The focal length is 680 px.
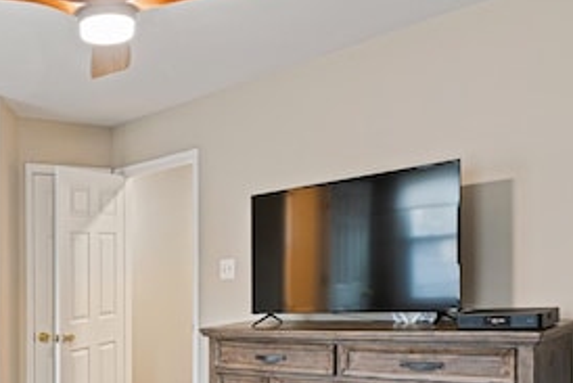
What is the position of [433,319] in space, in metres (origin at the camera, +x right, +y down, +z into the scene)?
(0.65, 0.59, 3.21)

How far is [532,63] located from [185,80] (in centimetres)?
177

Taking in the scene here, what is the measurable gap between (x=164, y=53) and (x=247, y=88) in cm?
81

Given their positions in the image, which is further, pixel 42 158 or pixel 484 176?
pixel 42 158

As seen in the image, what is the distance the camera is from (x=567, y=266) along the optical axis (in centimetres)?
307

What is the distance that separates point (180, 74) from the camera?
12.5 ft

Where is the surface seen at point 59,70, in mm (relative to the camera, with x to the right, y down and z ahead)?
(-1194, -639, 3485)

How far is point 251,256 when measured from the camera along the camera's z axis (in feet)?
12.7

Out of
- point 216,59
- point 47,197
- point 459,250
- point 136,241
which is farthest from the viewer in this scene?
point 136,241

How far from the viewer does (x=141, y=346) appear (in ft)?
21.1

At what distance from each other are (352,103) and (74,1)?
6.66 ft

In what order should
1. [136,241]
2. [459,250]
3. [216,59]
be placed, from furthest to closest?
[136,241], [216,59], [459,250]

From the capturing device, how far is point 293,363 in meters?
3.10

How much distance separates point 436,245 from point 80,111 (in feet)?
8.03

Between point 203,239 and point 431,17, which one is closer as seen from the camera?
point 431,17

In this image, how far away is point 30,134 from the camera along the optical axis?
14.3 feet

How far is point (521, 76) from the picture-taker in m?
3.26

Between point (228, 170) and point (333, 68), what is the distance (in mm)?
865

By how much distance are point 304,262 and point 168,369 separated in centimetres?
328

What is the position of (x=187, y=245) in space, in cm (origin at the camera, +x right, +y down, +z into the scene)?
(-95, 52, 634)

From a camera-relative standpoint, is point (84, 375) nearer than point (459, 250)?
No

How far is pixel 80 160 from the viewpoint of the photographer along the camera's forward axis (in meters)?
4.67

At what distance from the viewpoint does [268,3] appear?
307 cm
